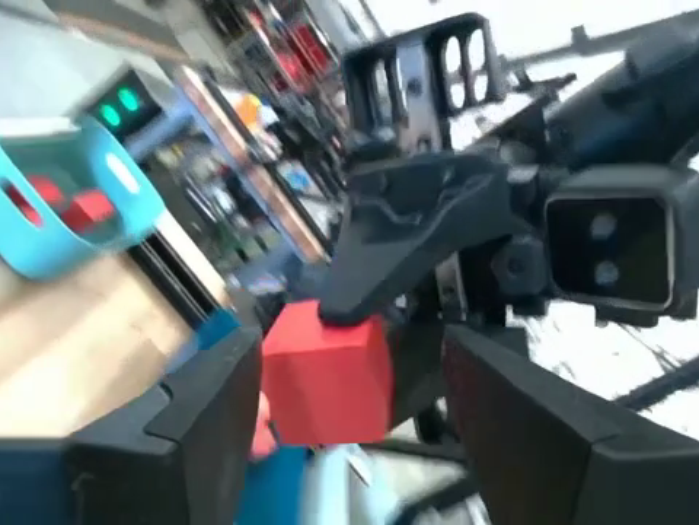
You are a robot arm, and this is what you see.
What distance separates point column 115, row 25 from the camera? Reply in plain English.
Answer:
Point column 115, row 25 appears at a camera distance of 3.94 m.
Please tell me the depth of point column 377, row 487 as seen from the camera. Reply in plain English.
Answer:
Point column 377, row 487 appears at a camera distance of 0.70 m.
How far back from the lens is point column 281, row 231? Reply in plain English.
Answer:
From where the picture was taken, point column 281, row 231 is about 1.68 m away.
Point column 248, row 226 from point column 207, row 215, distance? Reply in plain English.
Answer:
The estimated distance from point column 207, row 215 to point column 248, row 226 is 0.24 m.
